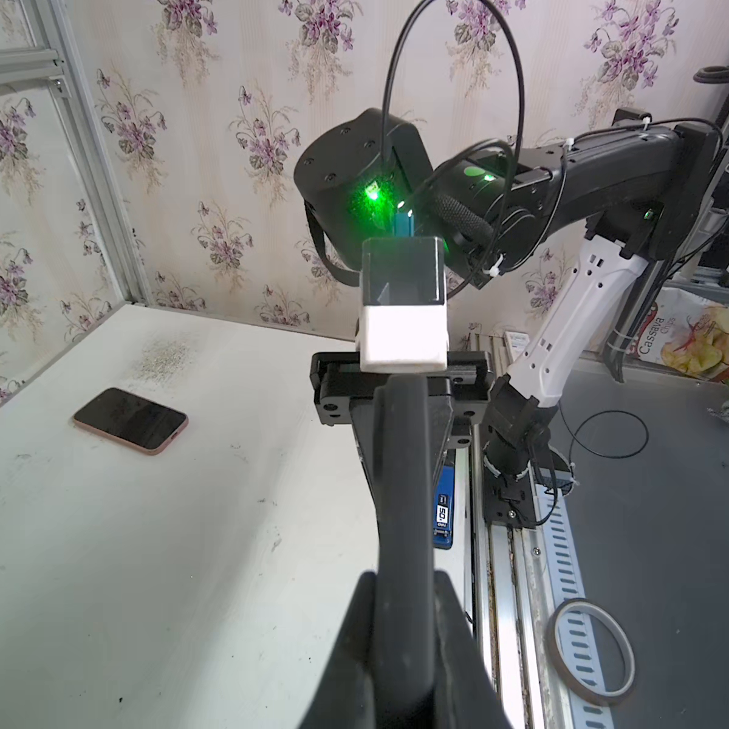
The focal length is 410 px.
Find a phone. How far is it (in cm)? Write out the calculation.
Pixel: (119, 416)
Endpoints: (121, 442), (139, 396)
Size in pixels = sqrt((139 - 121)**2 + (442 - 396)**2) = 49 px
Real size ~ 7.4 cm
Distance from the camera = focal length * real size / size in pixels = 410 * 7.4 / 49 = 61.9 cm
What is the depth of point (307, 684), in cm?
40.3
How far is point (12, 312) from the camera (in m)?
0.667
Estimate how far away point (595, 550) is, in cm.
54.2
